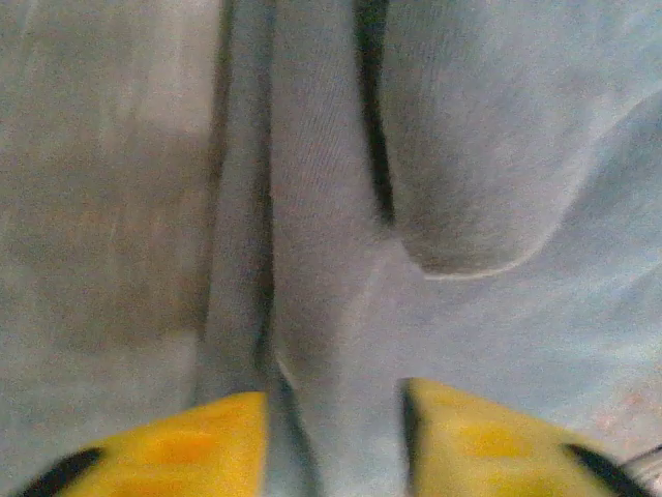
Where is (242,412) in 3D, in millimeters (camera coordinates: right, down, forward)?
(-16, 32, 79)

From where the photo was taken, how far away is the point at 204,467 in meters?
0.060

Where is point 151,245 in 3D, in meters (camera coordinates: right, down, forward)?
(-0.038, -0.001, 0.089)

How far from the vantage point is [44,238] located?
78 millimetres

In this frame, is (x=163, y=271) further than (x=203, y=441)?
Yes

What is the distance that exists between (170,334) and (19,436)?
4.0 centimetres

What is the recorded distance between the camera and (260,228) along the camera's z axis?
0.329 ft

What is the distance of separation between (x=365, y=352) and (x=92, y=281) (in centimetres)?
8.7

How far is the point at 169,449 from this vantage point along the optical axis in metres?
0.073

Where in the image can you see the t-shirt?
(465,155)

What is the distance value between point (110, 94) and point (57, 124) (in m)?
0.011

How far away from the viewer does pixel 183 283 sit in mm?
97

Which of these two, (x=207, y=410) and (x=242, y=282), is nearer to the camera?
(x=207, y=410)

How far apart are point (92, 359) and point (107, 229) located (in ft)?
0.108

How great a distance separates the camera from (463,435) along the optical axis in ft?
0.226

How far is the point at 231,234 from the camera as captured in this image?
97 mm

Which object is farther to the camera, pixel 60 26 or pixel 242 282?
pixel 242 282

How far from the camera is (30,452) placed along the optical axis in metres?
0.097
